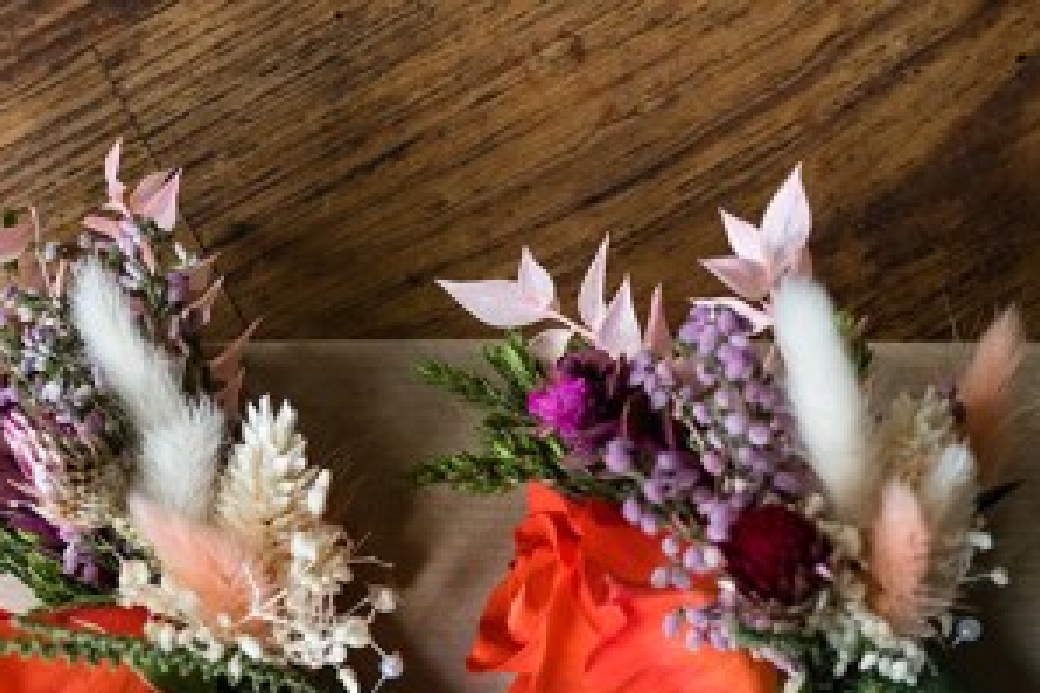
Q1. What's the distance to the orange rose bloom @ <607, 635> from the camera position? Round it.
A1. 42 cm.

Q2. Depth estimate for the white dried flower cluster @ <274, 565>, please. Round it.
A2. 43 cm.

